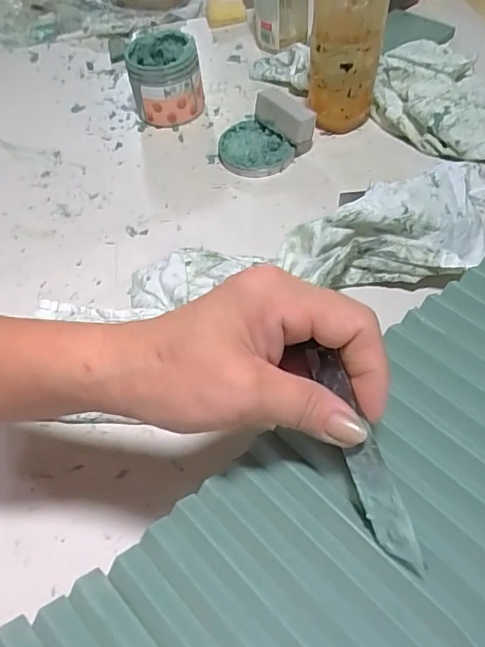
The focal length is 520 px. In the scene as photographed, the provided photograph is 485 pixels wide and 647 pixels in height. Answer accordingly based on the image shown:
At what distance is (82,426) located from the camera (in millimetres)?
396

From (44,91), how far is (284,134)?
0.361 meters

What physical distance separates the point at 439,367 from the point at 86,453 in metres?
0.255

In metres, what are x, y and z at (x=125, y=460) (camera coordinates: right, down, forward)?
(-0.084, 0.098, 0.377)

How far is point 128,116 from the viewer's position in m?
0.634

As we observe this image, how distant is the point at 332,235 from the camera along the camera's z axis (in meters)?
0.409

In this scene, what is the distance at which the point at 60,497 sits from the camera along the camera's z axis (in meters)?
0.367

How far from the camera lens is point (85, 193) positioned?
55.5cm

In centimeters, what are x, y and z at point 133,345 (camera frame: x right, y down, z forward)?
(-4.7, 0.9, 22.2)

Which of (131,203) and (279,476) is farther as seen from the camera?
(131,203)

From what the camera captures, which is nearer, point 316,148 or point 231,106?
point 316,148

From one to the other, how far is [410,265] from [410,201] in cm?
5.2

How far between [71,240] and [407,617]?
0.433m

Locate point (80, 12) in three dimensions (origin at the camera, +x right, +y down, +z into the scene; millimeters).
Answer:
(-255, -491, 799)

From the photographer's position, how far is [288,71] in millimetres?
633

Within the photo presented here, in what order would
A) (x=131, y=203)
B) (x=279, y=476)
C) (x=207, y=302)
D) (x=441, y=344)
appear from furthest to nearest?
(x=131, y=203) → (x=441, y=344) → (x=279, y=476) → (x=207, y=302)

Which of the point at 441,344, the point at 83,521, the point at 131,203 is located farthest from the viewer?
the point at 131,203

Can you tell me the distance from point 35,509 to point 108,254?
242 millimetres

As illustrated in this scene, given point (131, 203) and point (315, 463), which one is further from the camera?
point (131, 203)

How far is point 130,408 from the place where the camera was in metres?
0.220

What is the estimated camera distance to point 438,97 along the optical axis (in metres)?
0.525

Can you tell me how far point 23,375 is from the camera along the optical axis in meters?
0.235

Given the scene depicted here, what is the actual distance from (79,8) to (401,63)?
1.754 ft
